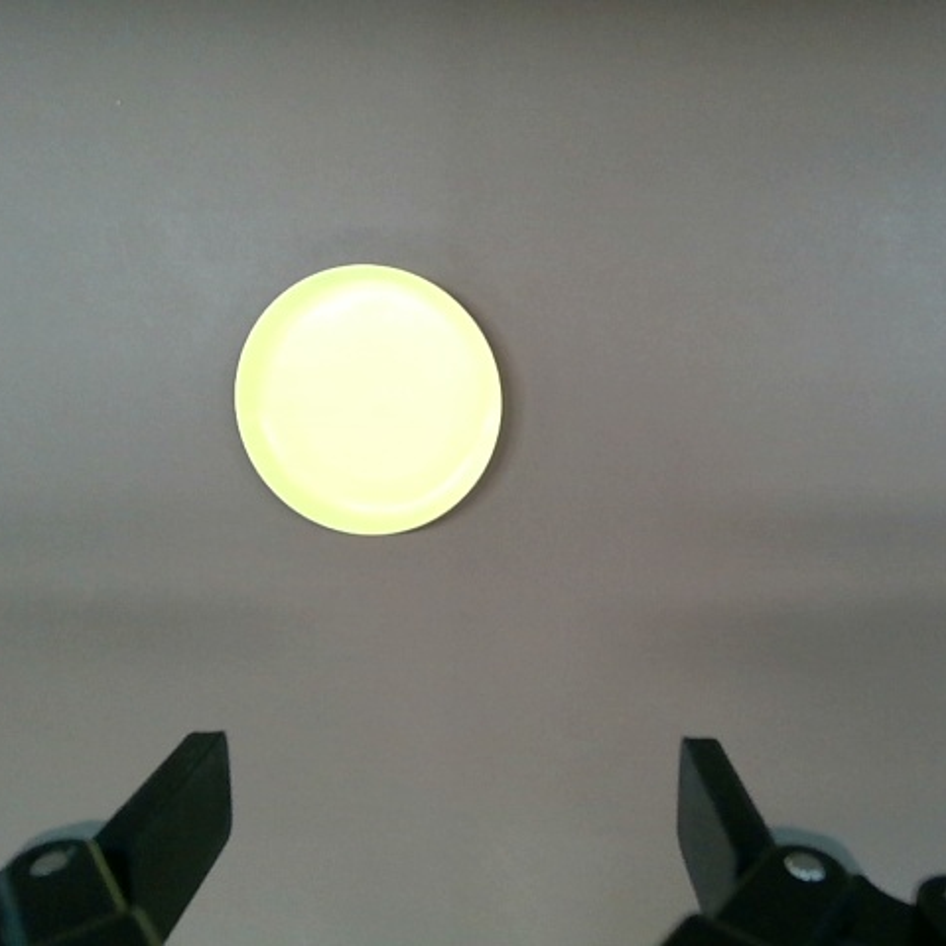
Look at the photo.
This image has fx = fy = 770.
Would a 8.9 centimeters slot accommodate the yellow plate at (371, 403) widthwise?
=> No.
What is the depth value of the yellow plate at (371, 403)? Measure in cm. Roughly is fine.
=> 54 centimeters.
